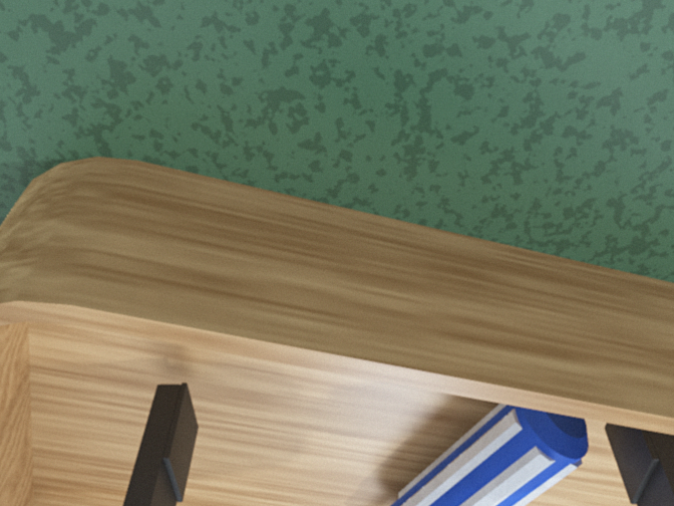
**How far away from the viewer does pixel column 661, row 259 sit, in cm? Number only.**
12.7

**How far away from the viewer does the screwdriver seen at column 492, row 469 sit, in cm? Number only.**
14.0

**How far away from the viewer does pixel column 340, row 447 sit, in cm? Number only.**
16.1

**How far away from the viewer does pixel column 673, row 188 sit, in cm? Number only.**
11.6

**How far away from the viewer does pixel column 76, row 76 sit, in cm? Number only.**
10.3

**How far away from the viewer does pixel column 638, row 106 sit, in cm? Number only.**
10.6

